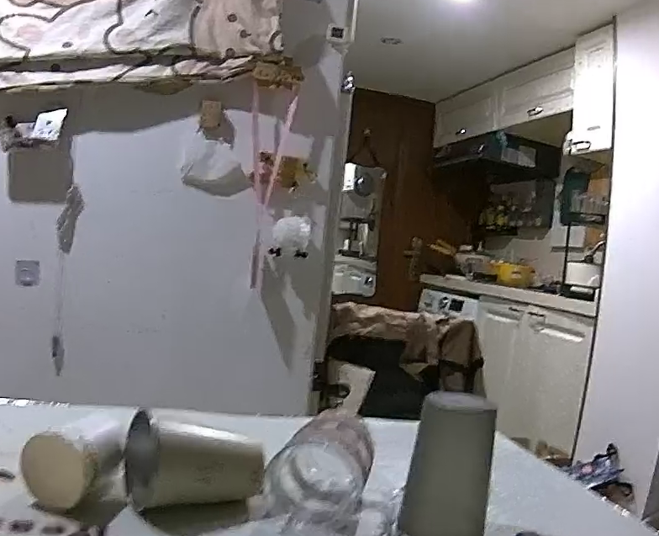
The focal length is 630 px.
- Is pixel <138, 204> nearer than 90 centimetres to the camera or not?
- No
